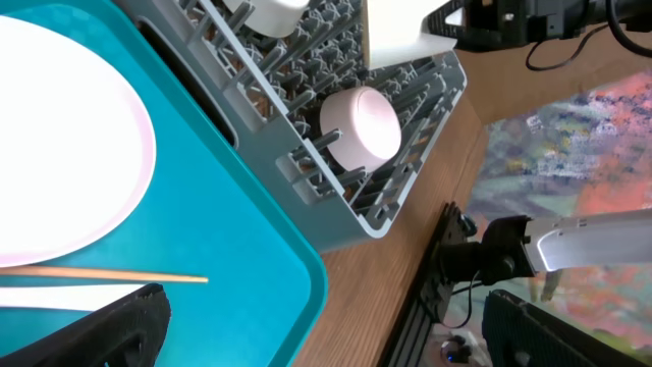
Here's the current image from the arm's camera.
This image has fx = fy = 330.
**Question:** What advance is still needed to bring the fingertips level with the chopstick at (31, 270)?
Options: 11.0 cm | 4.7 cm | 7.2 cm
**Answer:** 11.0 cm

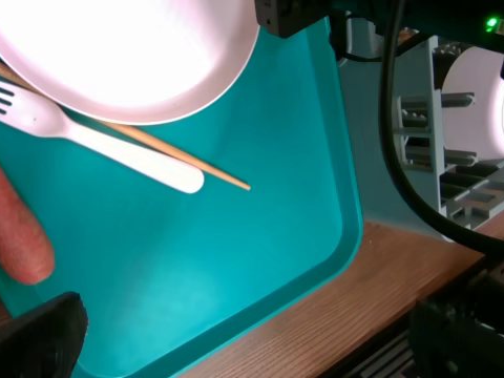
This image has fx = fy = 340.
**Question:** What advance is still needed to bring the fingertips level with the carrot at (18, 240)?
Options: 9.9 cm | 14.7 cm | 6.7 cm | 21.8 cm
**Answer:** 9.9 cm

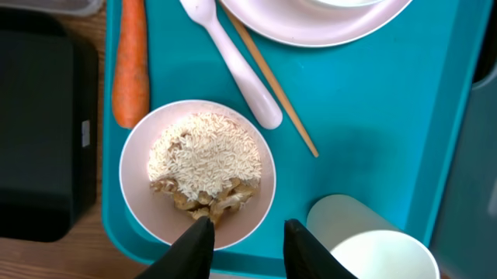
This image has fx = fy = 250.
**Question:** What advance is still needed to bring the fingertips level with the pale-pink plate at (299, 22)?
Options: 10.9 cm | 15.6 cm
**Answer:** 15.6 cm

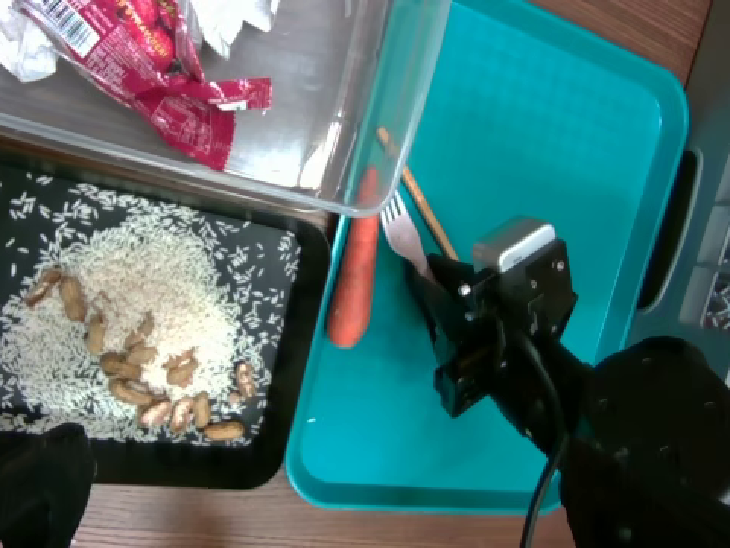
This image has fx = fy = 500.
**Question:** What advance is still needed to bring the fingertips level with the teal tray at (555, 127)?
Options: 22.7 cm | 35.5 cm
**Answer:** 35.5 cm

